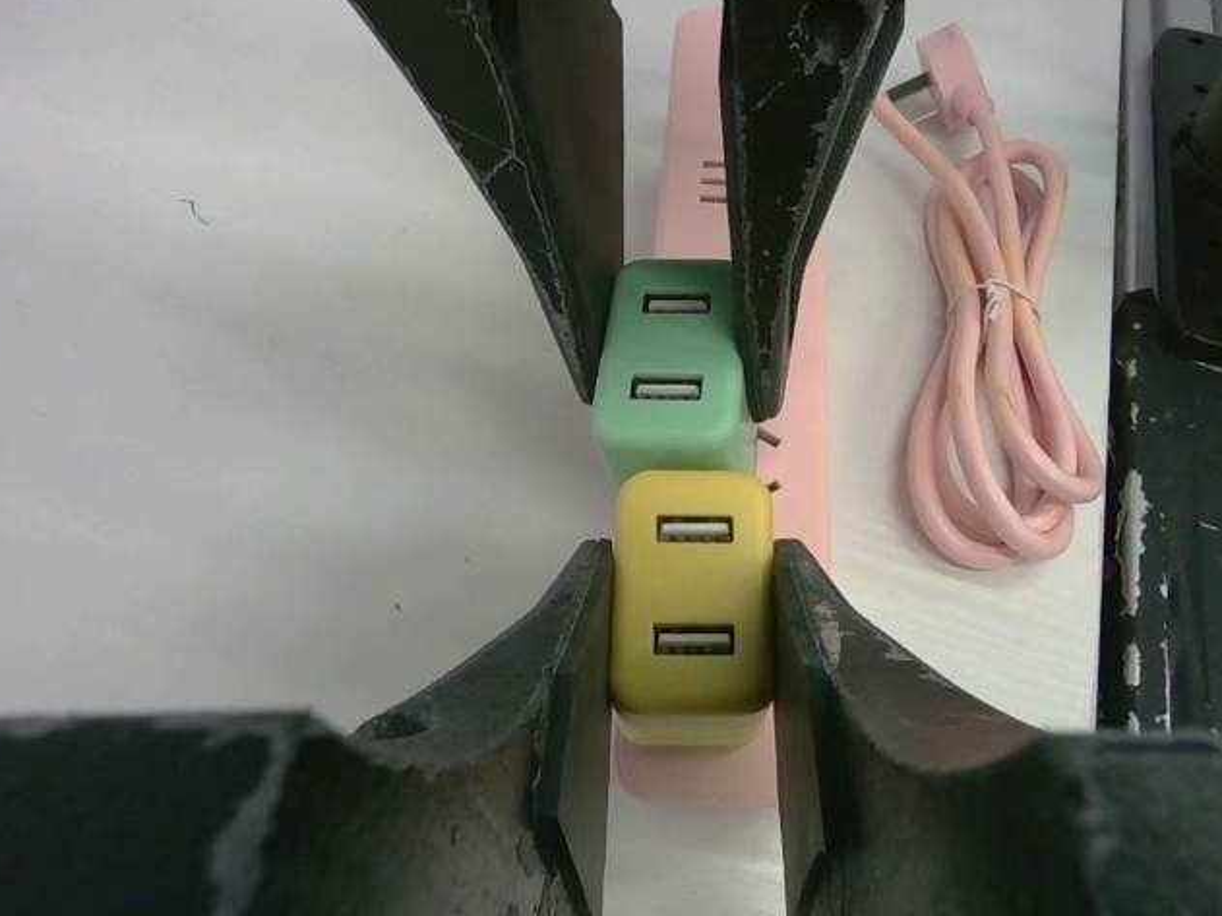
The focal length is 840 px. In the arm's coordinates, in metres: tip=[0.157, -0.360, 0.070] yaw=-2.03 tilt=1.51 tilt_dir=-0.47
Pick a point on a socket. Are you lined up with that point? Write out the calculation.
Socket: pixel (806, 430)
Where the gripper would land, going straight down: (699, 558)
Offset right in the picture ≈ 0.028 m
Offset up in the picture ≈ 0.050 m
Picture right, in the arm's axes = (cos(yaw), sin(yaw)) = (cos(-2.03), sin(-2.03)) = (-0.443, -0.896)
Picture up, in the arm's axes = (-sin(yaw), cos(yaw)) = (0.896, -0.443)
Move = offset right × picture right + offset up × picture up = 0.028 × (-0.443, -0.896) + 0.050 × (0.896, -0.443) = (0.032, -0.047) m
Target = tip + move = (0.157, -0.360) + (0.032, -0.047) = (0.189, -0.407) m
Length of the move = √(0.032² + (-0.047)²) = 0.057 m
Lined up (within 0.02 m)? 0.057 ≥ 0.02, so no
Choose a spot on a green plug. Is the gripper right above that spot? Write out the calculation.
Green plug: pixel (667, 365)
Where the gripper would land, going straight down: (699, 558)
Offset right in the picture ≈ -0.006 m
Offset up in the picture ≈ 0.025 m
Picture right, in the arm's axes = (cos(yaw), sin(yaw)) = (cos(-2.03), sin(-2.03)) = (-0.443, -0.896)
Picture up, in the arm's axes = (-sin(yaw), cos(yaw)) = (0.896, -0.443)
Move = offset right × picture right + offset up × picture up = -0.006 × (-0.443, -0.896) + 0.025 × (0.896, -0.443) = (0.025, -0.006) m
Target = tip + move = (0.157, -0.360) + (0.025, -0.006) = (0.182, -0.366) m
Length of the move = √(0.025² + (-0.006)²) = 0.026 m
Lined up (within 0.02 m)? 0.026 ≥ 0.02, so no
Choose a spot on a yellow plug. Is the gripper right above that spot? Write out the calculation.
Yellow plug: pixel (690, 603)
Where the gripper would land, going straight down: (699, 558)
Offset right in the picture ≈ -0.001 m
Offset up in the picture ≈ -0.015 m
Picture right, in the arm's axes = (cos(yaw), sin(yaw)) = (cos(-2.03), sin(-2.03)) = (-0.443, -0.896)
Picture up, in the arm's axes = (-sin(yaw), cos(yaw)) = (0.896, -0.443)
Move = offset right × picture right + offset up × picture up = -0.001 × (-0.443, -0.896) + (-0.015) × (0.896, -0.443) = (-0.013, 0.008) m
Target = tip + move = (0.157, -0.360) + (-0.013, 0.008) = (0.144, -0.352) m
Length of the move = √((-0.013)² + 0.008²) = 0.015 m
Lined up (within 0.02 m)? 0.015 < 0.02, so yes
